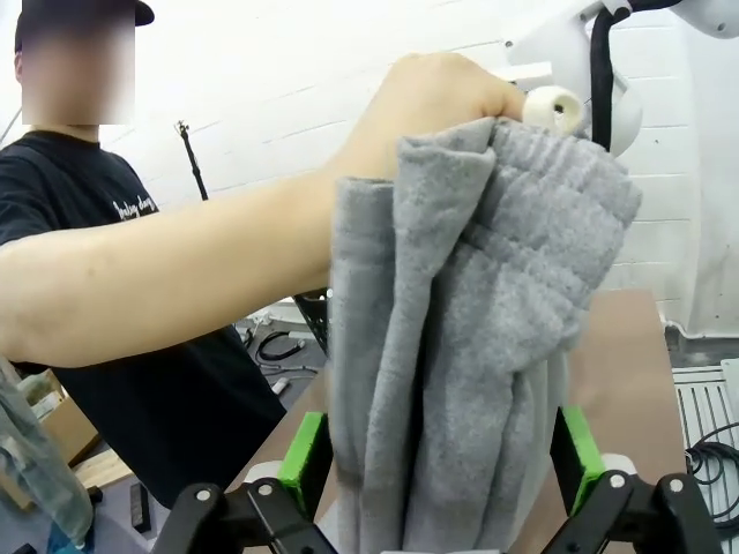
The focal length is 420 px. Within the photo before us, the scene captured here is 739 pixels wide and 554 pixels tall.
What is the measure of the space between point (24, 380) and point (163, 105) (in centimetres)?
211.8

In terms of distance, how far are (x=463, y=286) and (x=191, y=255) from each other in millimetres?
133

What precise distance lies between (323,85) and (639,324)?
5.441ft

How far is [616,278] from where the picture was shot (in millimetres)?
1644

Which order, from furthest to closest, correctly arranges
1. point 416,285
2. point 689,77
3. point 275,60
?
point 275,60 → point 689,77 → point 416,285

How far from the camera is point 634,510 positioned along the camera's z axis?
84mm

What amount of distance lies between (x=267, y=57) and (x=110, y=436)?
186.9cm

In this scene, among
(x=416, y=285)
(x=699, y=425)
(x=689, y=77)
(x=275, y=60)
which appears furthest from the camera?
(x=275, y=60)

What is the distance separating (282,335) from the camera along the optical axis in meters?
2.656

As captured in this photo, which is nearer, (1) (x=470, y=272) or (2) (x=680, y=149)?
(1) (x=470, y=272)

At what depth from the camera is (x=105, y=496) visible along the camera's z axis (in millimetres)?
1674

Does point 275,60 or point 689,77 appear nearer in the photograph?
point 689,77

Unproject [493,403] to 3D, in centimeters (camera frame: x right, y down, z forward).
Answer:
(3.7, 3.5, 11.5)

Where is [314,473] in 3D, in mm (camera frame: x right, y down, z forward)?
(-17, 61, 123)

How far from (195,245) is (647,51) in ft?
5.609

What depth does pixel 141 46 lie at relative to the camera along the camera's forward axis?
6.635 feet

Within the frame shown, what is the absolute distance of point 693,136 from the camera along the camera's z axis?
1.210 m

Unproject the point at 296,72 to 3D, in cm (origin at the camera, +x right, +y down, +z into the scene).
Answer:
(-34.1, -99.5, 178.3)

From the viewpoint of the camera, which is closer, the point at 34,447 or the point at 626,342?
the point at 626,342

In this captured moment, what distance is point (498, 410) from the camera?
11.5cm

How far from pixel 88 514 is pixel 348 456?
2119 millimetres

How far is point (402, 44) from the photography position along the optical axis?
1539 millimetres

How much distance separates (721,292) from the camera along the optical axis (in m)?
1.413
